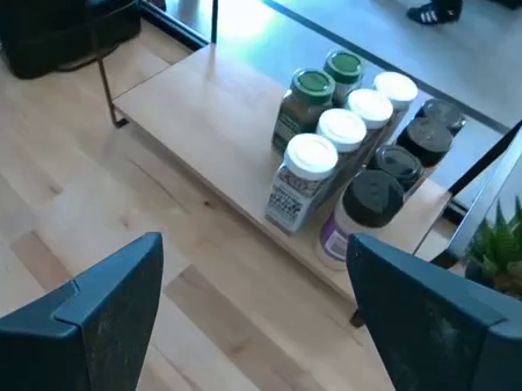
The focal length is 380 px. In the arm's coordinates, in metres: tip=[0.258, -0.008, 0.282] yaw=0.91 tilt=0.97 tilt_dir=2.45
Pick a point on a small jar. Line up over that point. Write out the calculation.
Small jar: pixel (370, 203)
Spot straight below the gripper: (216, 383)
Error right in the picture ≈ 0.116 m
Error up in the picture ≈ 0.112 m
Picture right, in the arm's axes = (cos(yaw), sin(yaw)) = (cos(0.91), sin(0.91)) = (0.614, 0.790)
Picture up, in the arm's axes = (-sin(yaw), cos(yaw)) = (-0.790, 0.614)
Move = error right × picture right + error up × picture up = 0.116 × (0.614, 0.790) + 0.112 × (-0.790, 0.614) = (-0.017, 0.160) m
New position = tip + move = (0.258, -0.008) + (-0.017, 0.160) = (0.241, 0.152) m
Distance to move = √((-0.017)² + 0.160²) = 0.161 m
Lined up to begin with (within 0.02 m)? 0.161 ≥ 0.02, so no
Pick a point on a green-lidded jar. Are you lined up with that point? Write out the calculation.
Green-lidded jar: pixel (342, 66)
Spot straight below the gripper: (216, 383)
Error right in the picture ≈ 0.127 m
Error up in the picture ≈ 0.291 m
Picture right, in the arm's axes = (cos(yaw), sin(yaw)) = (cos(0.91), sin(0.91)) = (0.614, 0.790)
Picture up, in the arm's axes = (-sin(yaw), cos(yaw)) = (-0.790, 0.614)
Move = error right × picture right + error up × picture up = 0.127 × (0.614, 0.790) + 0.291 × (-0.790, 0.614) = (-0.152, 0.279) m
New position = tip + move = (0.258, -0.008) + (-0.152, 0.279) = (0.106, 0.271) m
Distance to move = √((-0.152)² + 0.279²) = 0.318 m
Lined up (within 0.02 m)? 0.318 ≥ 0.02, so no
